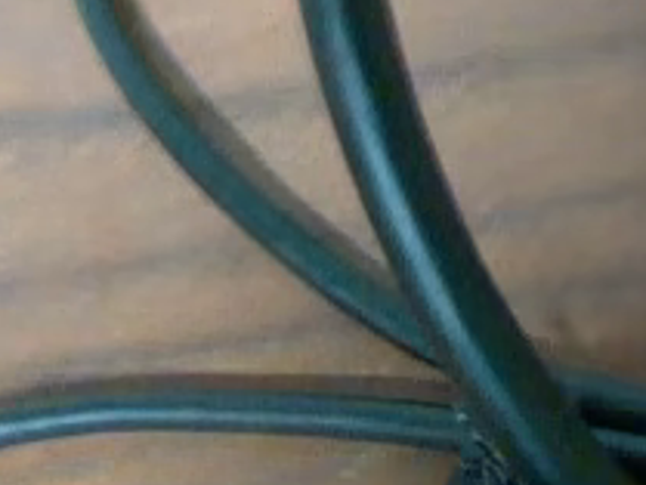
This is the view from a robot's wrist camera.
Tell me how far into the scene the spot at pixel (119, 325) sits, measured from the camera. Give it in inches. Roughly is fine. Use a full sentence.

Judging by eye, the spot at pixel (119, 325) is 5 in from the camera.

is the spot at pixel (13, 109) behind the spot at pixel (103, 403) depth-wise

yep

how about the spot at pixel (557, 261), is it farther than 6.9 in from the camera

nope

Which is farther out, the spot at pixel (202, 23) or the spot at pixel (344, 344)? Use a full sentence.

As for the spot at pixel (202, 23) and the spot at pixel (344, 344), the farther away is the spot at pixel (202, 23).

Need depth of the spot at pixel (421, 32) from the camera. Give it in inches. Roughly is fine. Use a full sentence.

Seen from the camera, the spot at pixel (421, 32) lies at a depth of 5 in.

